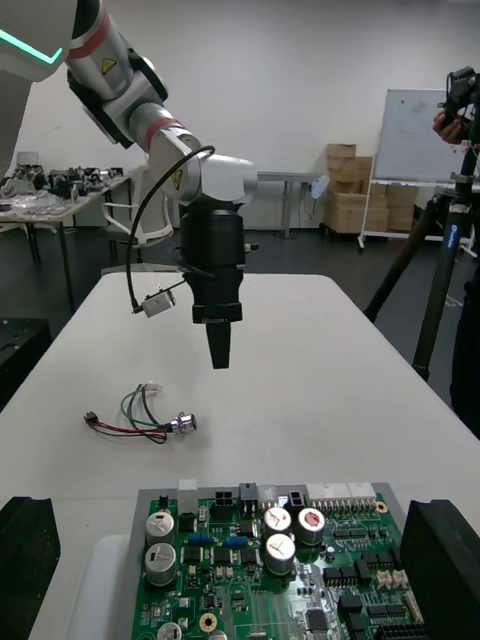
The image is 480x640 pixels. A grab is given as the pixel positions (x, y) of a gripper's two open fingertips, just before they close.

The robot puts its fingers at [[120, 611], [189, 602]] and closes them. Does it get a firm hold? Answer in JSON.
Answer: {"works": false, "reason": "misses"}

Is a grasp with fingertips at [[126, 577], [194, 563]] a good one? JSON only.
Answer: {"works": true}

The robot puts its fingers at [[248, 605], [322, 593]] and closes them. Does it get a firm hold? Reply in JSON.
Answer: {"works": false, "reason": "misses"}

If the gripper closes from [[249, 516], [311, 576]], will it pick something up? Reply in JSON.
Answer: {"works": true}

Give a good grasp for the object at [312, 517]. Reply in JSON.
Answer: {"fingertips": [[262, 577], [306, 495]]}

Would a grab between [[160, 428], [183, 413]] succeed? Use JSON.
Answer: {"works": false, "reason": "slips"}

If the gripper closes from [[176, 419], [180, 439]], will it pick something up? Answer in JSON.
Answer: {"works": true}

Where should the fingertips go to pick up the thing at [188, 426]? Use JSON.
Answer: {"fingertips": [[174, 438], [198, 423]]}

